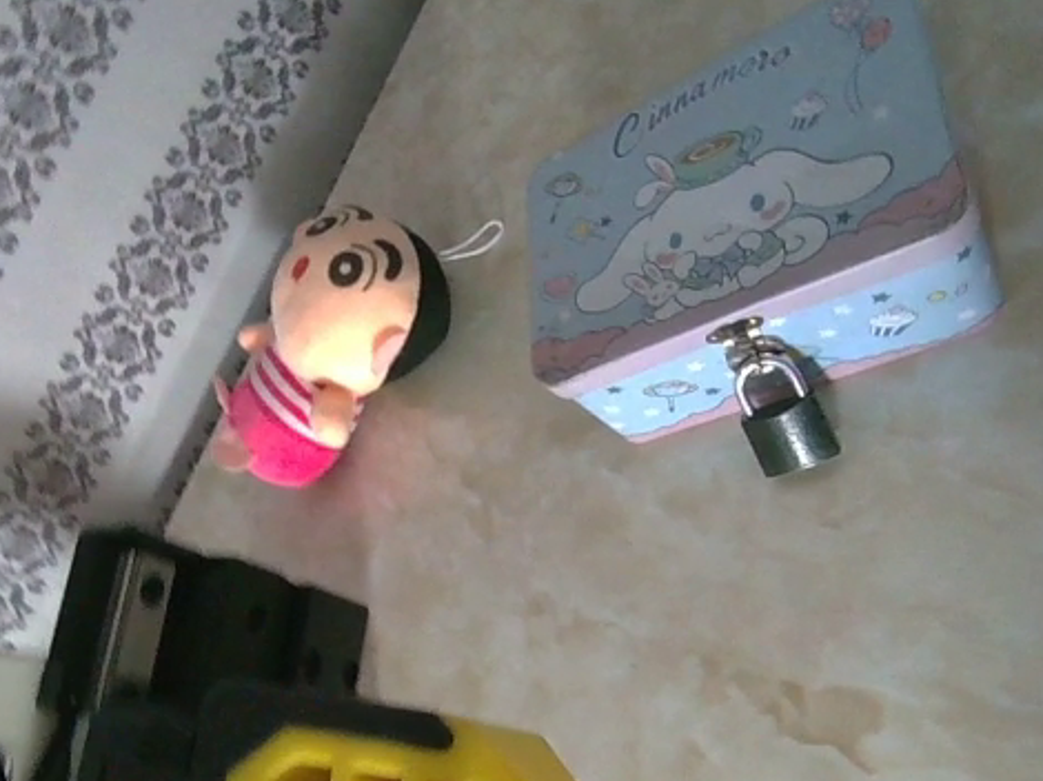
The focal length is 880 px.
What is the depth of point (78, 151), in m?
0.630
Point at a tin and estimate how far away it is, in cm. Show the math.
Location: (746, 218)
Edges: (532, 283), (954, 140)
Size in pixels = √((954 - 532)² + (283 - 140)²) = 446 px
Actual size ≈ 17.2 cm
Distance from the camera = focal length × actual size / size in pixels = 880 × 17.2 / 446 = 33.9 cm
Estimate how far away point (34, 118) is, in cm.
60.6
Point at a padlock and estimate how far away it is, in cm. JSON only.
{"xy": [784, 431], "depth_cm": 35.3}
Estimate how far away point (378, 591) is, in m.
0.511
